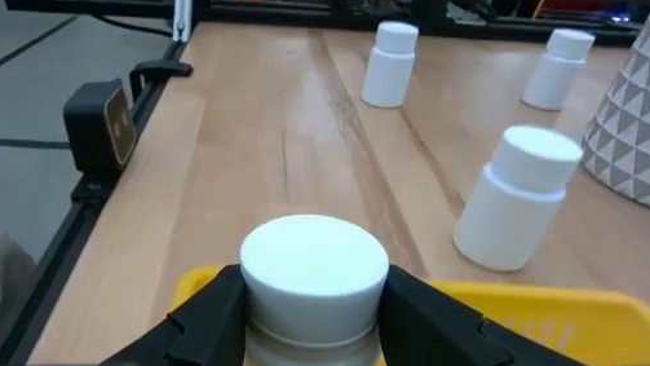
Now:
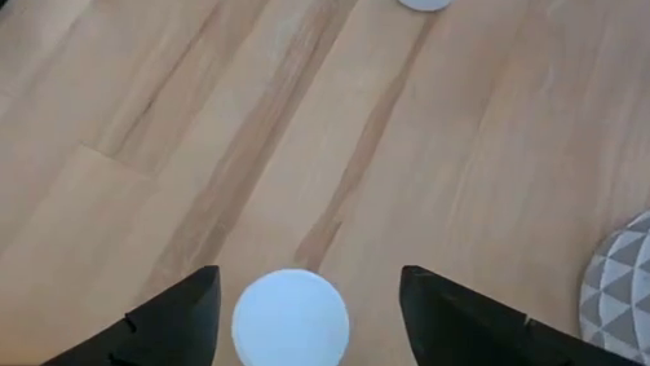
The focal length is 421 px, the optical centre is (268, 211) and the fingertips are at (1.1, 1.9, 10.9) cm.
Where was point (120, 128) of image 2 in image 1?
[277, 189]
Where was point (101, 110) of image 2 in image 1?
[255, 185]
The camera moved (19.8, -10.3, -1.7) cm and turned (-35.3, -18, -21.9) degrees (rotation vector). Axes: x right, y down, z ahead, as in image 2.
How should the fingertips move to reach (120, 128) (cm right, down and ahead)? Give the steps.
Same point in image 1: (277, 189)
Lens distortion: small
Corrected for the turn = (277, 189) rotated by (35.3, 18, 21.9) degrees = (511, -90)
Disparity in x = 511 - 120 = 391 px
Pixels from centre = 511 - 268 = 243 px
Depth = (focal length * move right - pixels from centre * move ahead) / disparity = (421 * 19.8 - 243 * (-1.7)) / 391 = (8335.8 - (-413.1)) / 391 = 8748.9 / 391 = 22.4 cm
Right of the camera = (x - centre x) * depth / focal length = (120 - 268) * 22.4 / 421 = -7.9 cm
Down from the camera = (y - centre y) * depth / focal length = (128 - 211) * 22.4 / 421 = -4.4 cm
From the fingertips = (right, down, depth) - fingertips = (-7.9, -4.4, 22.4) - (1.1, 1.9, 10.9) = (-9.0, -6.3, 11.5) cm
Between the fingers? no
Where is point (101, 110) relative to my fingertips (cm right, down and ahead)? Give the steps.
Same point in image 1: (255, 185)
Lens distortion: small
Corrected for the turn = (255, 185) rotated by (35.3, 18, 21.9) degrees = (485, -106)
Disparity in x = 485 - 101 = 384 px
Pixels from centre = 485 - 268 = 217 px
Depth = (focal length * move right - pixels from centre * move ahead) / disparity = (421 * 19.8 - 217 * (-1.7)) / 384 = (8335.8 - (-368.9)) / 384 = 8704.7 / 384 = 22.7 cm
Right of the camera = (x - centre x) * depth / focal length = (101 - 268) * 22.7 / 421 = -9.0 cm
Down from the camera = (y - centre y) * depth / focal length = (110 - 211) * 22.7 / 421 = -5.4 cm
From the fingertips = (right, down, depth) - fingertips = (-9.0, -5.4, 22.7) - (1.1, 1.9, 10.9) = (-10.1, -7.3, 11.8) cm
Between the fingers? no
